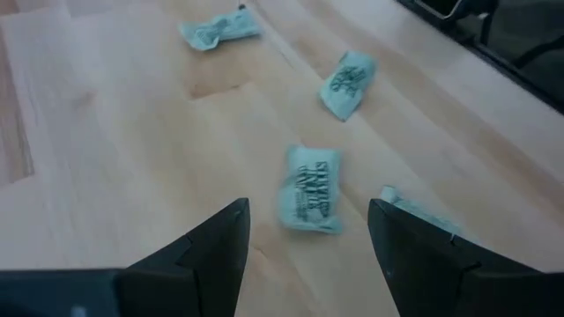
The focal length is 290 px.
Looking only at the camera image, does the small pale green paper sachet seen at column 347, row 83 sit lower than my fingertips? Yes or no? no
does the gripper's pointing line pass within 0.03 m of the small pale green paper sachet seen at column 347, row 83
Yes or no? no
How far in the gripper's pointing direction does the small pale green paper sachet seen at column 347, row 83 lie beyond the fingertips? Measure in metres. 0.101 m
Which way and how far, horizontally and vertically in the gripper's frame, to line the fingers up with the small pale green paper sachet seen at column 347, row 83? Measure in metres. right: 0.032 m; up: 0.039 m
